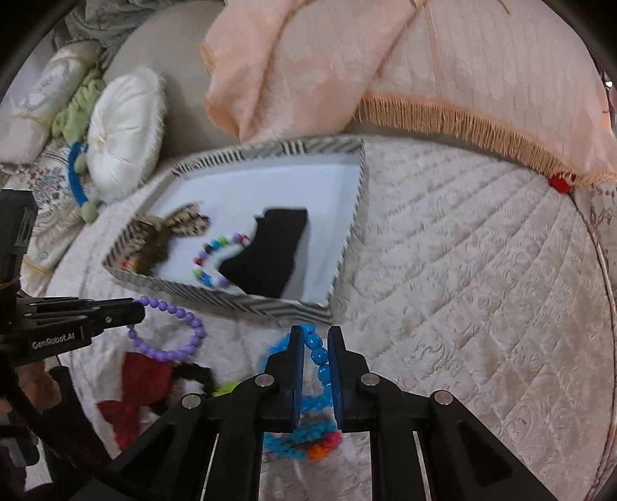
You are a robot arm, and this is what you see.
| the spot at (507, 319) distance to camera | 0.139 m. |
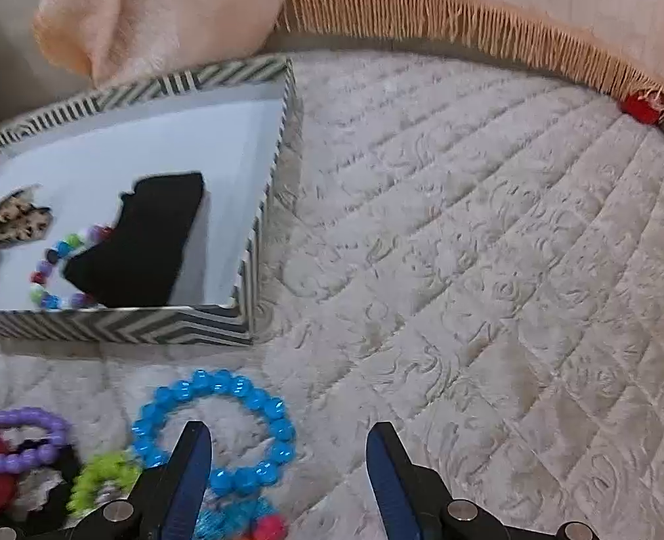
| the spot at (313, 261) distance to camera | 0.207 m. |
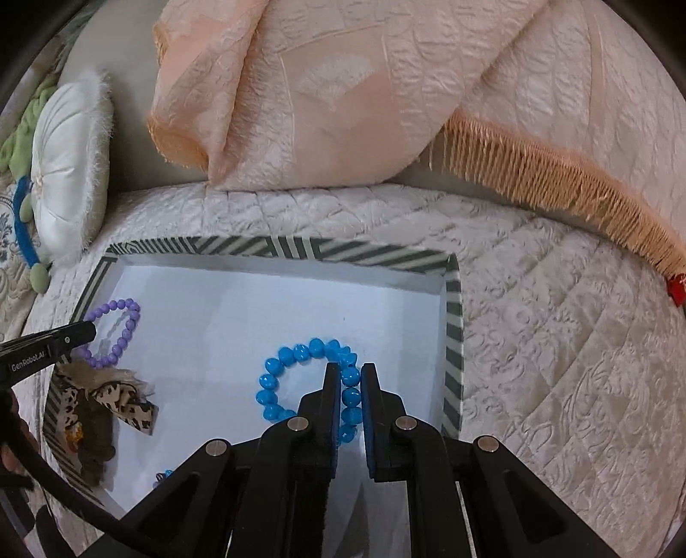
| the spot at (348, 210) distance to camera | 0.212 m. |
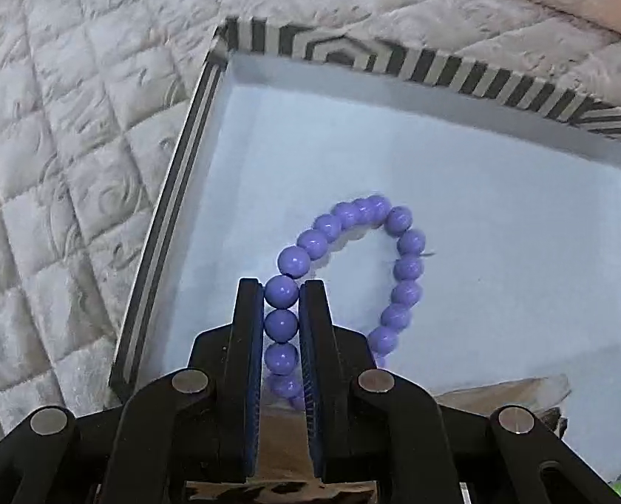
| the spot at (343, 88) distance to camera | 0.168 m. |
